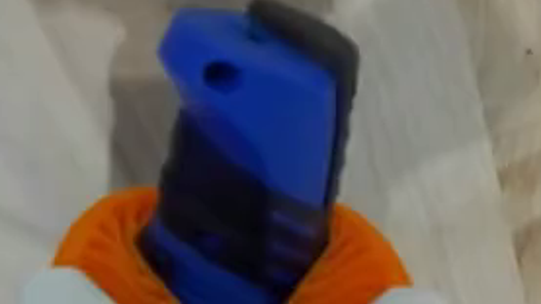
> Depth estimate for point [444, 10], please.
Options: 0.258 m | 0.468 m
0.258 m
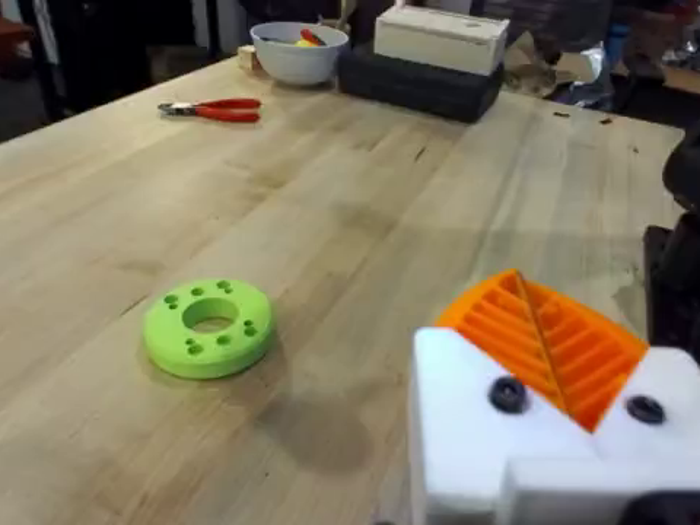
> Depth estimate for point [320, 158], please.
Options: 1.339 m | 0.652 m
0.652 m
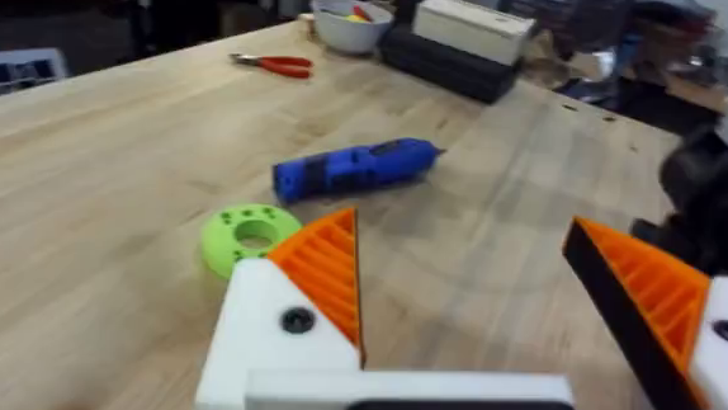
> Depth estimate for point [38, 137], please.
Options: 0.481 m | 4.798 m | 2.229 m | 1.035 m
0.481 m
